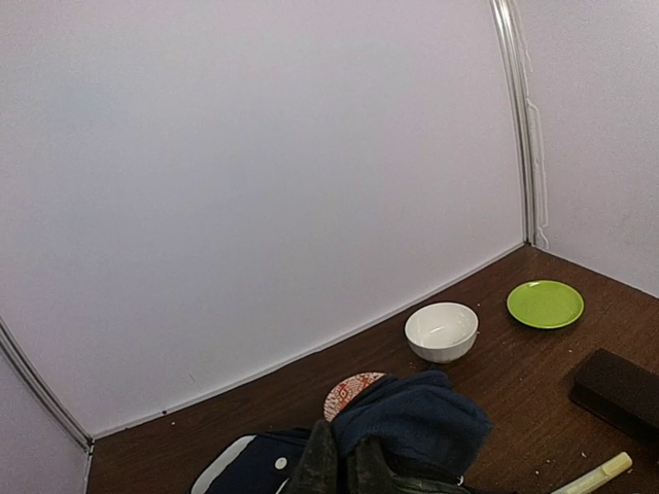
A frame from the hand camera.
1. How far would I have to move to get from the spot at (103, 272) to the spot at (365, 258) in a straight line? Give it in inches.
roughly 19 in
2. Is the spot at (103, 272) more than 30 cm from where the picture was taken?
Yes.
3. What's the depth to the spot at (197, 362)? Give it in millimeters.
That's 601 mm.
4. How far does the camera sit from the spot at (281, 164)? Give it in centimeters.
56 cm, roughly.
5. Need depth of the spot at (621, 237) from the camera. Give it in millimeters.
About 593 mm from the camera.
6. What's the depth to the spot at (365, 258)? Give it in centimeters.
The depth is 67 cm.
